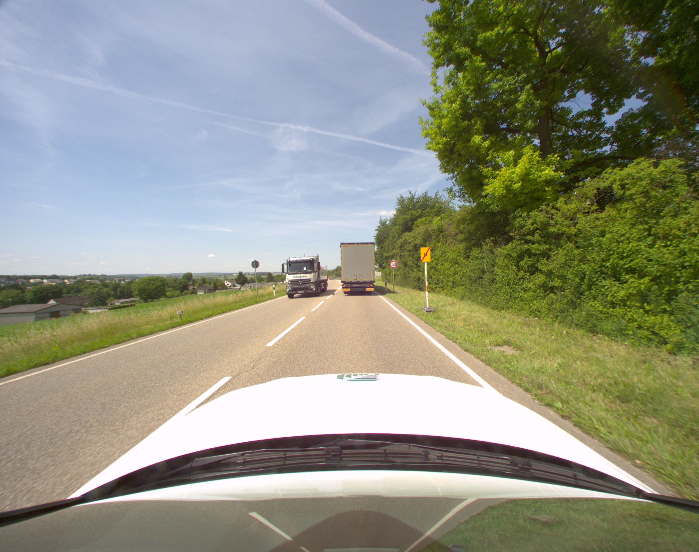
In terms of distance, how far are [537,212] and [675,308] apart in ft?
14.6

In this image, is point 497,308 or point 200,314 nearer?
point 497,308

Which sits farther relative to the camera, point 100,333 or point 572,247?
point 100,333

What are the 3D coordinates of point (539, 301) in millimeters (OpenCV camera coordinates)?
(5576, 814, 7875)

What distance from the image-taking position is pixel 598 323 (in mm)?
5792

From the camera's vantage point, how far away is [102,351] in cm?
647

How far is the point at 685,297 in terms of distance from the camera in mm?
4441

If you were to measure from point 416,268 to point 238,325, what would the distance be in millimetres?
16245

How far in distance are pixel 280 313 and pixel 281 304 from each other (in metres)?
4.55

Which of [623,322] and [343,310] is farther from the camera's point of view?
[343,310]

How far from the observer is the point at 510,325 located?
22.3 ft

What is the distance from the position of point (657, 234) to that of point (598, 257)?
117cm

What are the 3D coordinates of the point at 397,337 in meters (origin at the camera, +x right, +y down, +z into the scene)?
(1.04, 1.50, 6.28)

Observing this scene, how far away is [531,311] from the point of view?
805 cm

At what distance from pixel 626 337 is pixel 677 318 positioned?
740 millimetres

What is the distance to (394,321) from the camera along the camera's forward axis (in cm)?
852

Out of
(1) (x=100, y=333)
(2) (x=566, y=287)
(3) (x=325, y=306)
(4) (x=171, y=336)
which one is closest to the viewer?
(2) (x=566, y=287)

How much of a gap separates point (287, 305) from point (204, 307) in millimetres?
5113

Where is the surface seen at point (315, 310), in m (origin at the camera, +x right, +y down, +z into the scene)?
(-1.77, 1.59, 11.76)

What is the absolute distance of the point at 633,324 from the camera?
5.21 metres

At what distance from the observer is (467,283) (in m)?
12.6

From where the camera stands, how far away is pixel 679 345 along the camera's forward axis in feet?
14.1

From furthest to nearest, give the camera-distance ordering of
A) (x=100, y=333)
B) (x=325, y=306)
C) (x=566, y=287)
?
(x=325, y=306) > (x=100, y=333) > (x=566, y=287)
